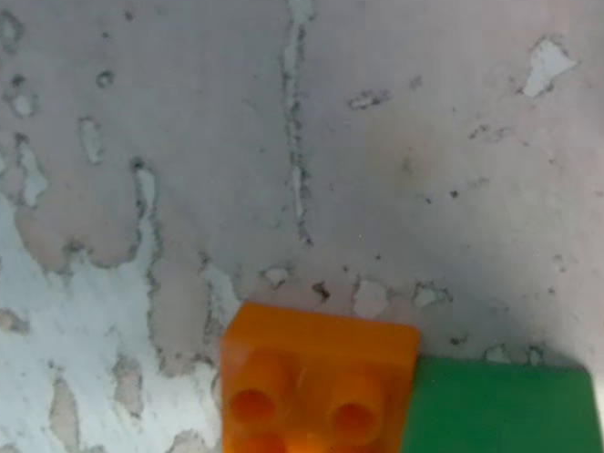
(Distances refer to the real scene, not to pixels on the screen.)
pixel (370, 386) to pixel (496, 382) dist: 2.1 cm.
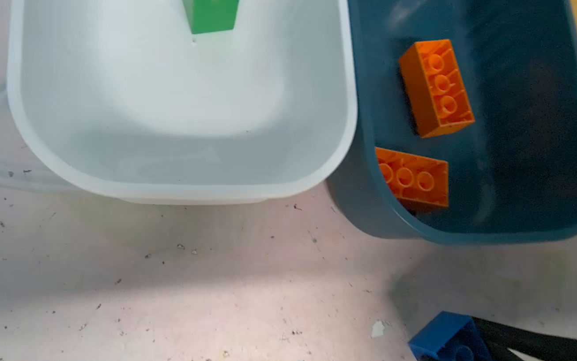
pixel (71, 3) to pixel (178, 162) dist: 11.0 cm.
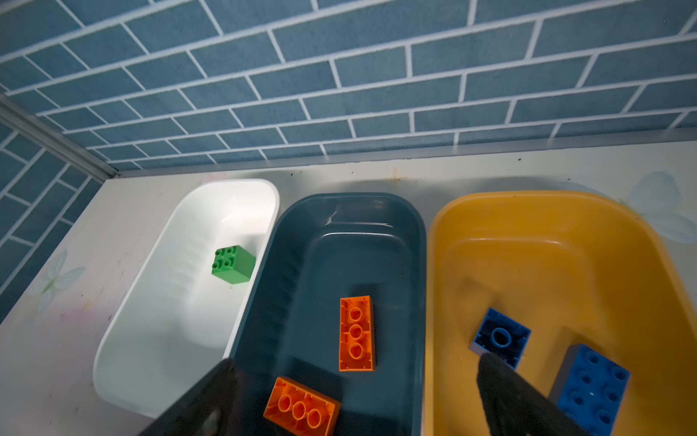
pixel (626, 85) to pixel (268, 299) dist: 45.1 cm.
